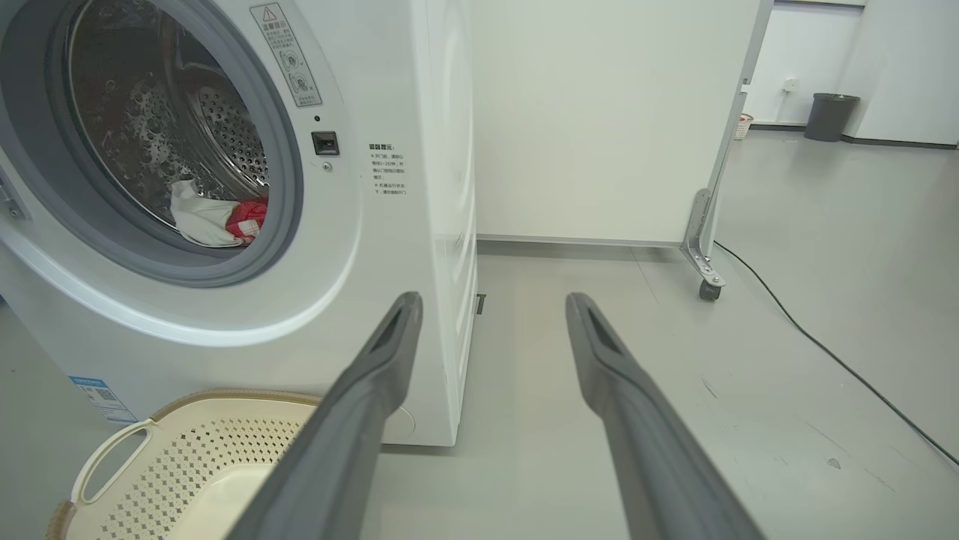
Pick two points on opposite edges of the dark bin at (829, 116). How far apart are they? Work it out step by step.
True span: about 26.4 cm
Edges: (811, 112), (847, 121)
Span in pixels = sqrt((847 - 811)^2 + (121 - 112)^2) = 37 px
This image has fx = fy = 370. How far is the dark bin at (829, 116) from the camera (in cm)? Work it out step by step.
Depth = focal length * true span / span in pixels = 370 * 26.4 / 37 = 264.0 cm
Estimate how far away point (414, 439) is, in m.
0.547
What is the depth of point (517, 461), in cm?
55.8
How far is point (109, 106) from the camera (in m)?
0.433
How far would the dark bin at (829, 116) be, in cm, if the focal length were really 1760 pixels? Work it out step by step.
Depth = focal length * true span / span in pixels = 1760 * 26.4 / 37 = 1255.8 cm
